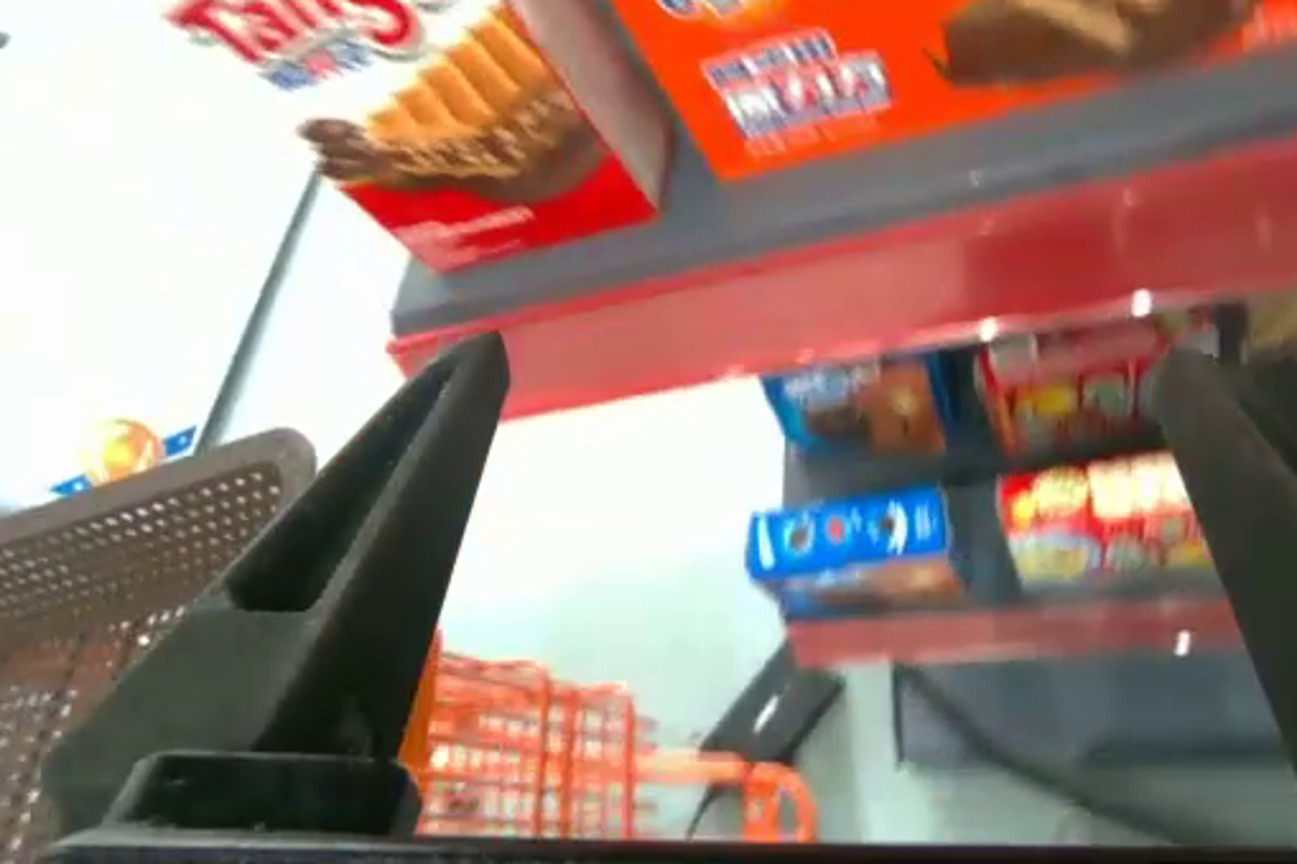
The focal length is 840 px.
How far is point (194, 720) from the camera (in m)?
0.069
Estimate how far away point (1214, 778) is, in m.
0.839
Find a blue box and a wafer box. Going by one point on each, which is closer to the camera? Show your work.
Blue box: at (847, 556), depth ≈ 56.3 cm
Wafer box: at (472, 113), depth ≈ 25.6 cm
Compare the depths: 25.6 < 56.3
Closer to the camera: wafer box
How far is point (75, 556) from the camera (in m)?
0.496
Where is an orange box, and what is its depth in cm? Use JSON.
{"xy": [829, 49], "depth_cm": 24.1}
